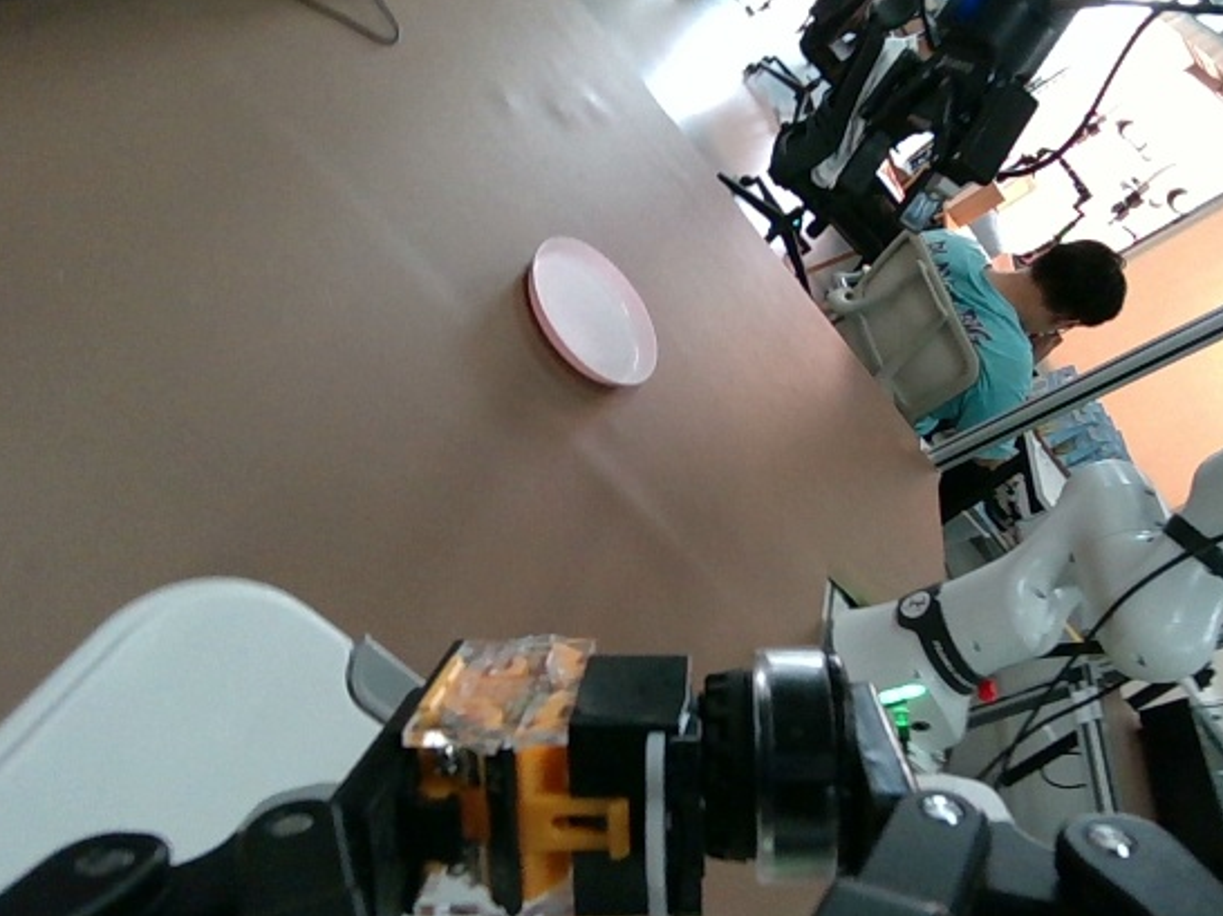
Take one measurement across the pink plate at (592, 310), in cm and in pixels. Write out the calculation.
Actual size ≈ 19.3 cm
Opposite edges: (534, 257), (651, 375)
Apparent size = √((651 - 534)² + (375 - 257)²) = 166 px
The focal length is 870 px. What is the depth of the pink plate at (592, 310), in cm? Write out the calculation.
Distance from the camera = focal length · actual size / apparent size = 870 · 19.3 / 166 = 101.2 cm
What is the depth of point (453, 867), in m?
0.122
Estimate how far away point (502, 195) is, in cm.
98.7
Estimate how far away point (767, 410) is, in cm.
125.9
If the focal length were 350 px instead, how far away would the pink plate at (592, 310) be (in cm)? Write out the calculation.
Distance from the camera = focal length · actual size / apparent size = 350 · 19.3 / 166 = 40.7 cm
